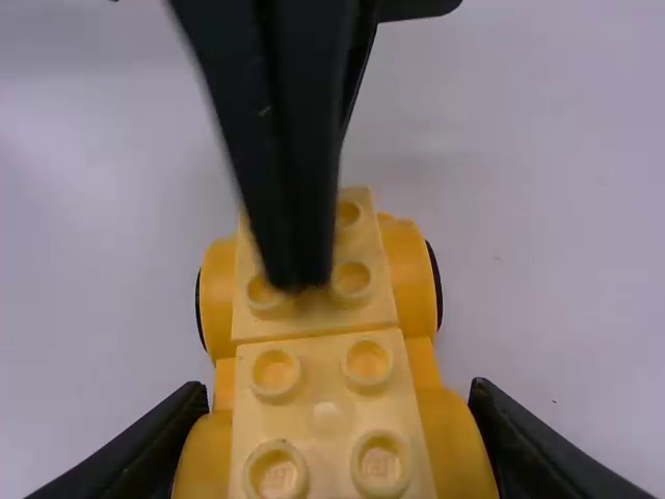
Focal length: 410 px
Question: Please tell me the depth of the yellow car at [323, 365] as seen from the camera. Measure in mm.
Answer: 73 mm

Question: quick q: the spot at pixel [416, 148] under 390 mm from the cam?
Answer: yes

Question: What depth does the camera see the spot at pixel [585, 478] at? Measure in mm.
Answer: 55 mm

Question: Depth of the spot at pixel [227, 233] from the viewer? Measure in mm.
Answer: 149 mm

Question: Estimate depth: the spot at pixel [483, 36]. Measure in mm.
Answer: 228 mm

